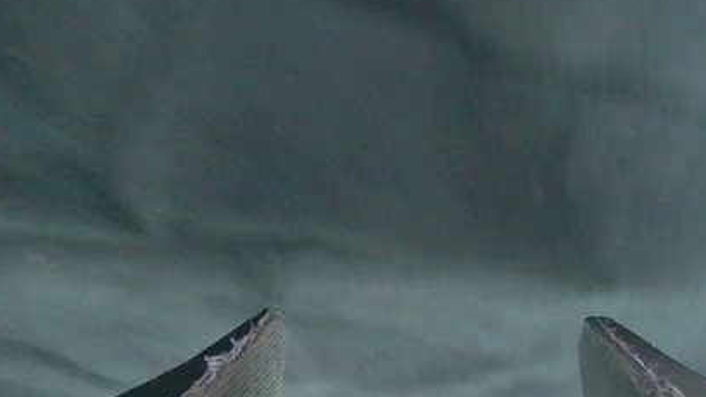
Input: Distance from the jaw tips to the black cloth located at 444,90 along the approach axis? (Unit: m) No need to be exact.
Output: Around 0.02 m
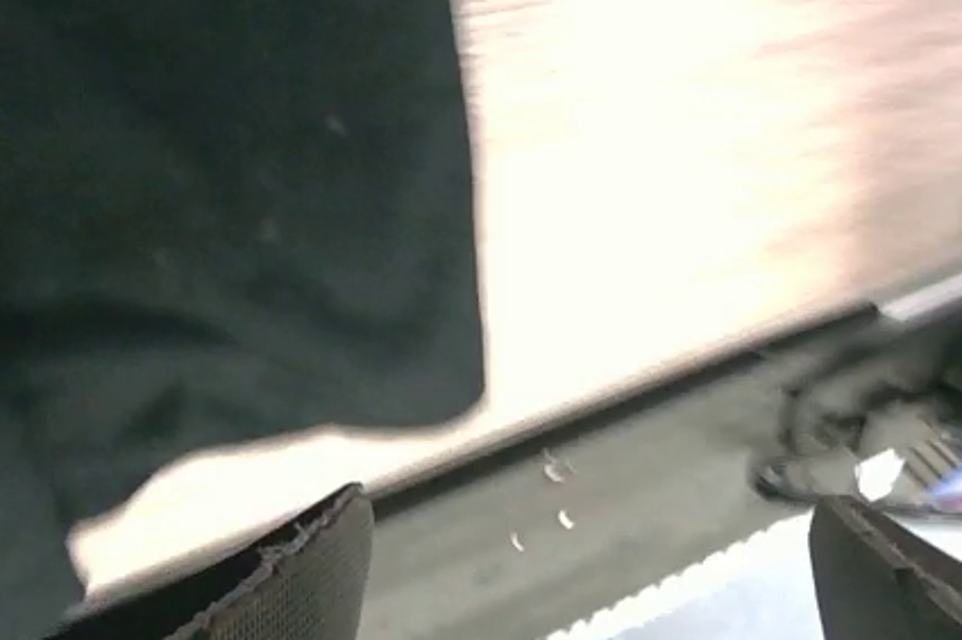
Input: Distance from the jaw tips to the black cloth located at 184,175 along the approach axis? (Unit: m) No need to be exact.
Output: Around 0.06 m
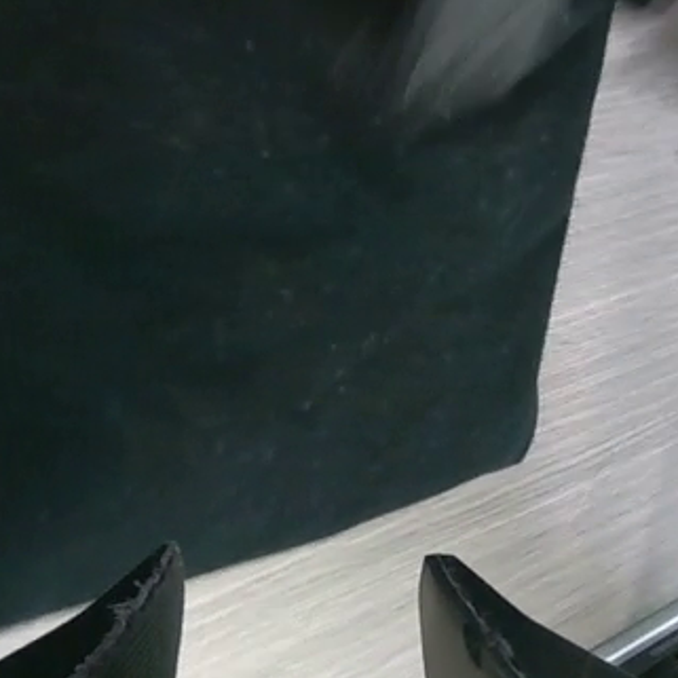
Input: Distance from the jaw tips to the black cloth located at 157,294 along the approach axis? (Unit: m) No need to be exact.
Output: Around 0.07 m
